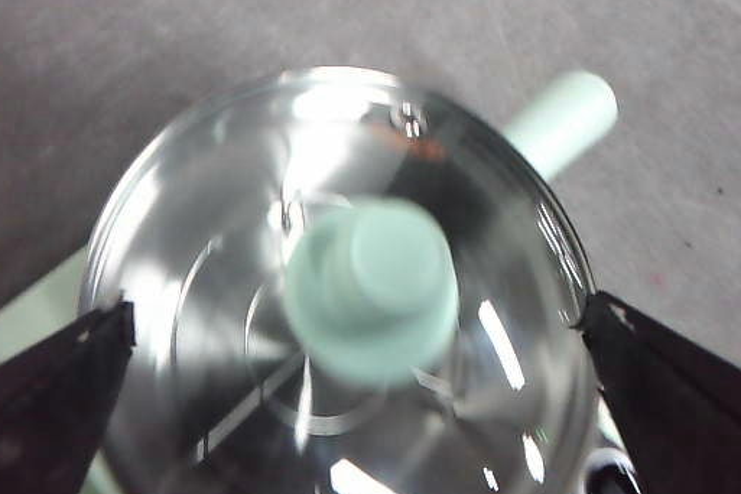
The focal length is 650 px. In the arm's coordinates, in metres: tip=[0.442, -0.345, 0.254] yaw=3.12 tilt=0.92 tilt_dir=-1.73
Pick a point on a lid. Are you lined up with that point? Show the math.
Lid: pixel (270, 392)
Where the gripper would land if lowered straight down: (328, 378)
Error right in the picture ≈ -0.011 m
Error up in the picture ≈ 0.007 m (measured parallel to the ground, though from here the point appears below the landing spot)
Picture right, in the arm's axes = (cos(yaw), sin(yaw)) = (cos(3.12), sin(3.12)) = (-1.000, 0.022)
Picture up, in the arm's axes = (-sin(yaw), cos(yaw)) = (-0.022, -1.000)
Move = error right × picture right + error up × picture up = -0.011 × (-1.000, 0.022) + 0.007 × (-0.022, -1.000) = (0.011, -0.007) m
Target = tip + move = (0.442, -0.345) + (0.011, -0.007) = (0.453, -0.352) m
Length of the move = √(0.011² + (-0.007)²) = 0.013 m
Lined up (within 0.02 m)? 0.013 < 0.02, so yes
